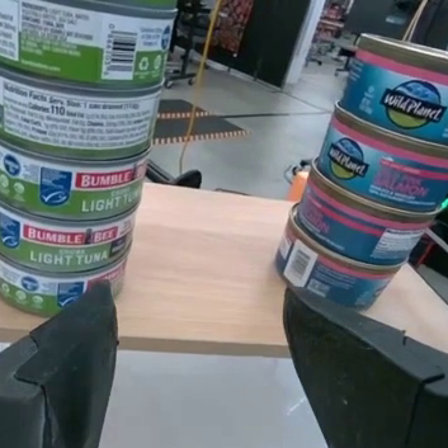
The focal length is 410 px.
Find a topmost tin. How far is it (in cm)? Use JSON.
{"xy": [430, 93], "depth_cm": 20.7}
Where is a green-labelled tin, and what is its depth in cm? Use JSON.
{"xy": [66, 121], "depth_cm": 16.0}
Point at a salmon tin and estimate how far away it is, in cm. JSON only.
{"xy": [371, 232], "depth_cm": 25.4}
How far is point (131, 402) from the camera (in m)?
0.362
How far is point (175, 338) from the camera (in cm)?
23.7
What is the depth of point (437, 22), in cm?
236.9
